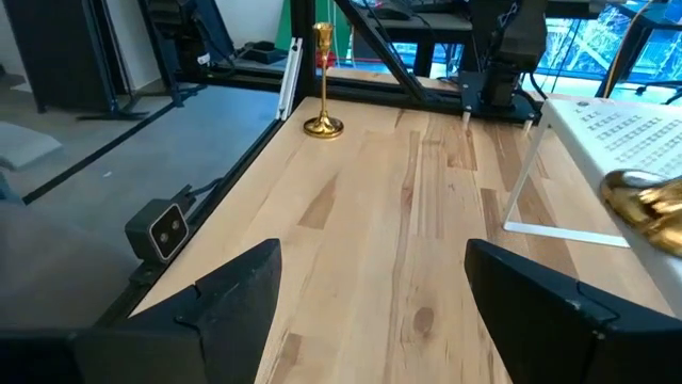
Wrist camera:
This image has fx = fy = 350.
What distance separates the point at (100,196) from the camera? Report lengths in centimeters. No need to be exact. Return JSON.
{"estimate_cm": 174}
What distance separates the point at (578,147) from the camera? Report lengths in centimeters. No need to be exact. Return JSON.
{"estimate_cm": 25}
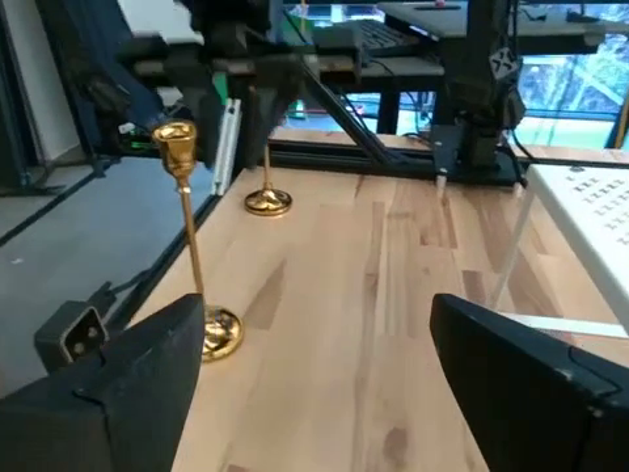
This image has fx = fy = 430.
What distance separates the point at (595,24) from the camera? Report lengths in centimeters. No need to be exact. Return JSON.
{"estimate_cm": 105}
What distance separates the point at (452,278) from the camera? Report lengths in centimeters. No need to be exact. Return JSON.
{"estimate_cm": 46}
